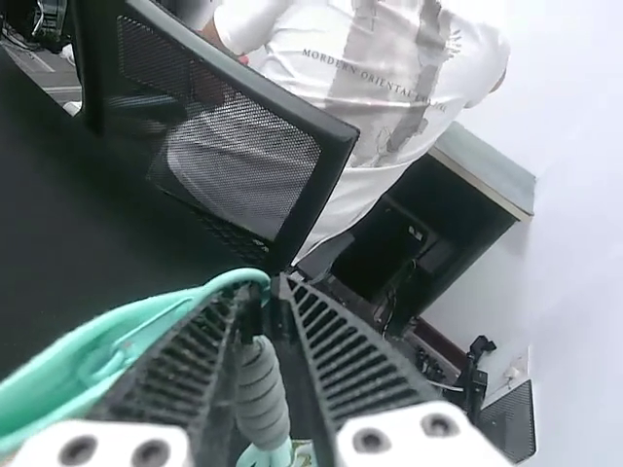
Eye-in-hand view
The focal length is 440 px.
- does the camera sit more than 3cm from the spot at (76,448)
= yes
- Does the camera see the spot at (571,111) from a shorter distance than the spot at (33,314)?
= no
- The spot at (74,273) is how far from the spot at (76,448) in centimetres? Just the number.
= 36.1
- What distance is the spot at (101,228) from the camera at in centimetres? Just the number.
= 44.5
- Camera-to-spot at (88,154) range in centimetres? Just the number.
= 52.4
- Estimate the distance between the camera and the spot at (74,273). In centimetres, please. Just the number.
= 39.0
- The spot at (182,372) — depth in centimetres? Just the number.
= 8.9
